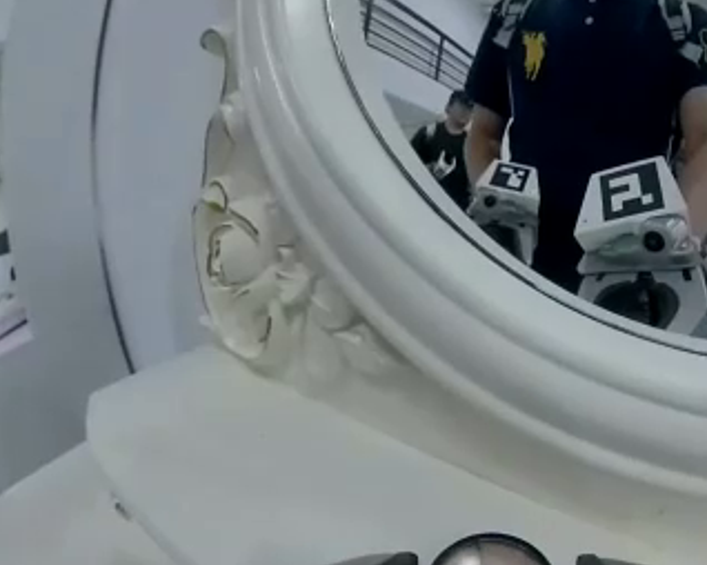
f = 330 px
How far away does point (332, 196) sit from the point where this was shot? 0.164 m
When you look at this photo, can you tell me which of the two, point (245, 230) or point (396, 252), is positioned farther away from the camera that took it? point (245, 230)
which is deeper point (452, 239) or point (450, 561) point (452, 239)
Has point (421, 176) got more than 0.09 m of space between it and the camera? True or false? true
